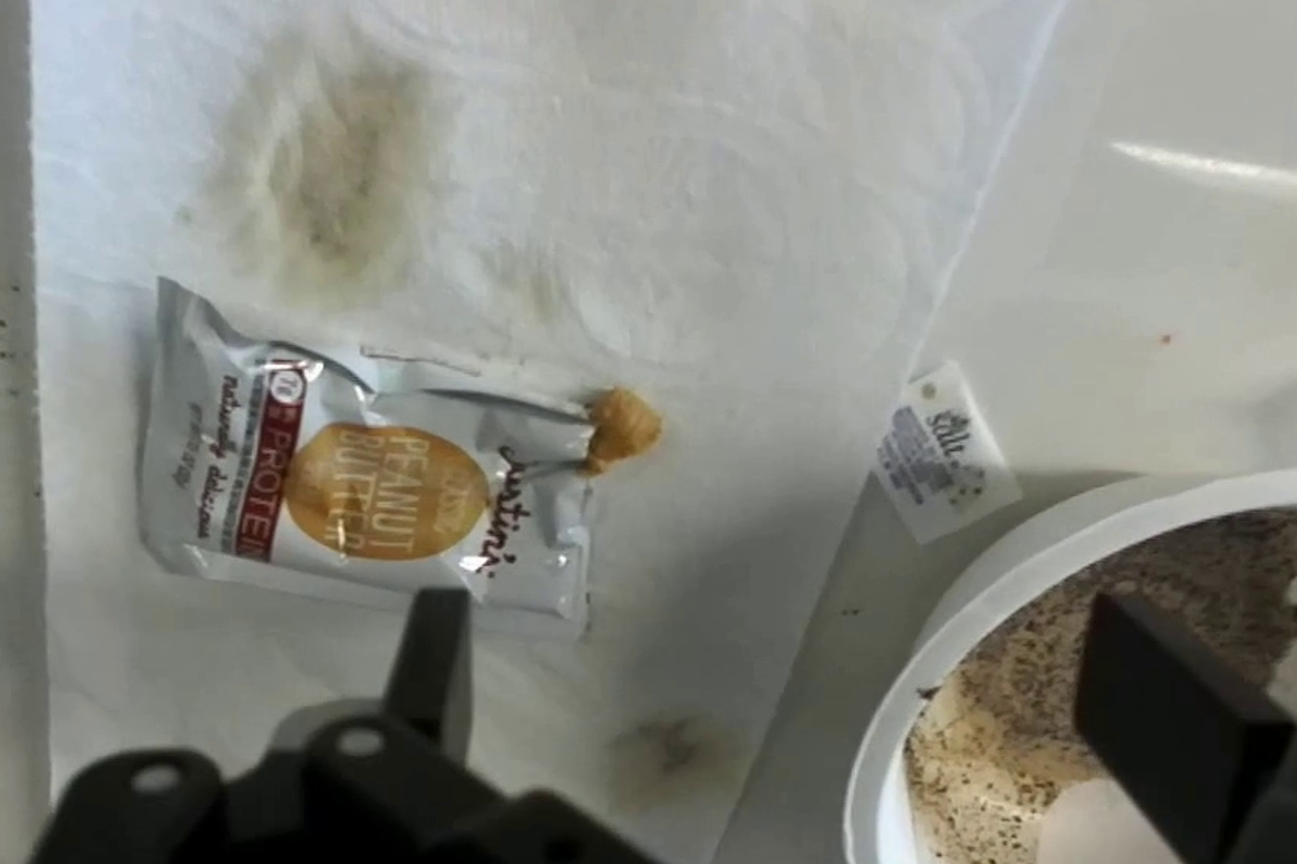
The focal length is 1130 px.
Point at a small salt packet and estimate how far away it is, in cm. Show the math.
Position in the image: (943, 458)
Edge pixels: (879, 483), (989, 427)
Size in pixels = √((989 − 879)² + (483 − 427)²) = 123 px
True size ≈ 2.6 cm
Distance = focal length × true size / size in pixels = 1130 × 2.6 / 123 = 23.9 cm
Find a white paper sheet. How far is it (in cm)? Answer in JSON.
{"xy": [707, 197], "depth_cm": 22.6}
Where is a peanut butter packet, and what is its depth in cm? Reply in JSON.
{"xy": [382, 496], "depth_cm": 25.3}
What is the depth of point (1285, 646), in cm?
27.5
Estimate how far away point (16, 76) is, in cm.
21.5
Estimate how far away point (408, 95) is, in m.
0.217
